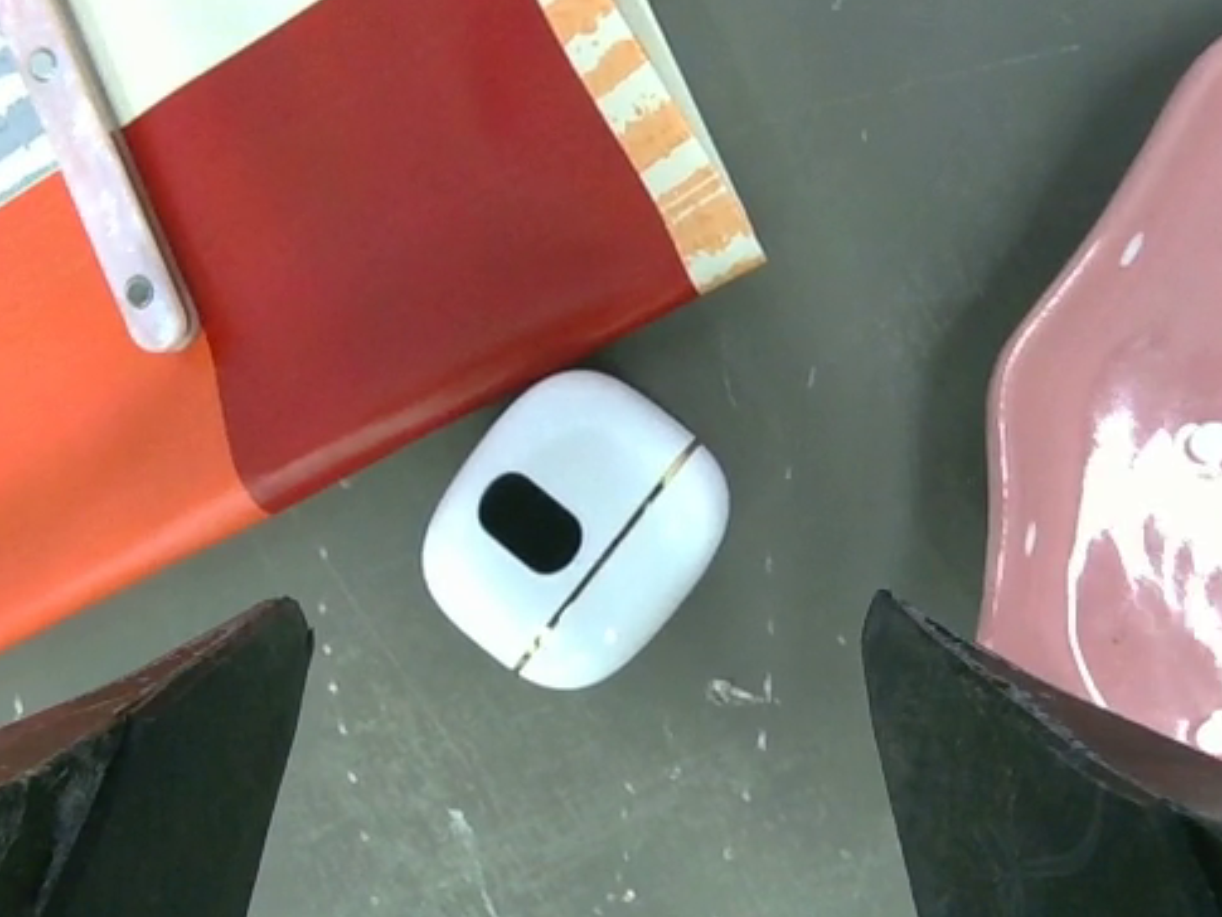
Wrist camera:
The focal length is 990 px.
The width across the white charging case works out to 0.044 m.
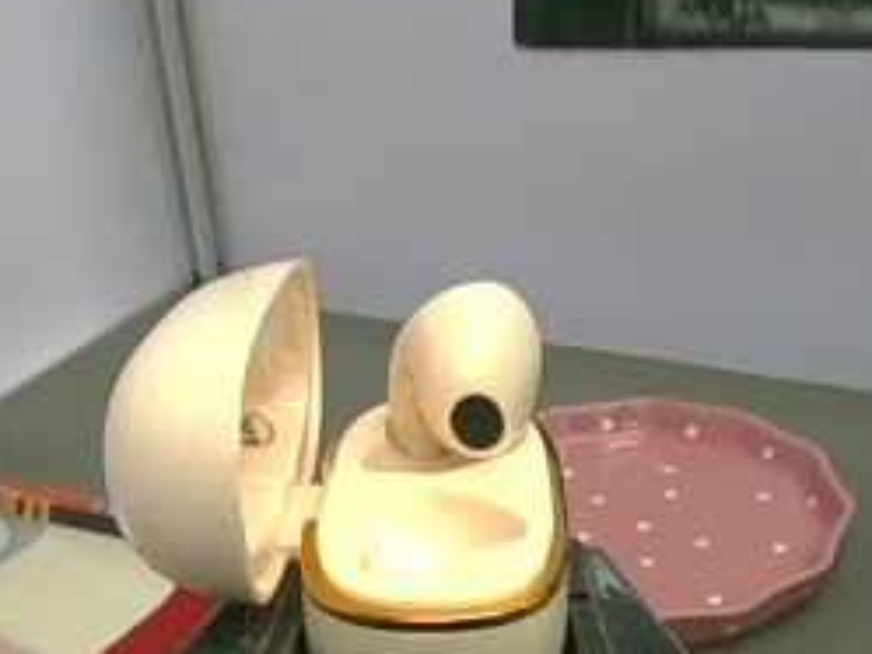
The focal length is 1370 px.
The width across the earbud works out to 0.014 m.
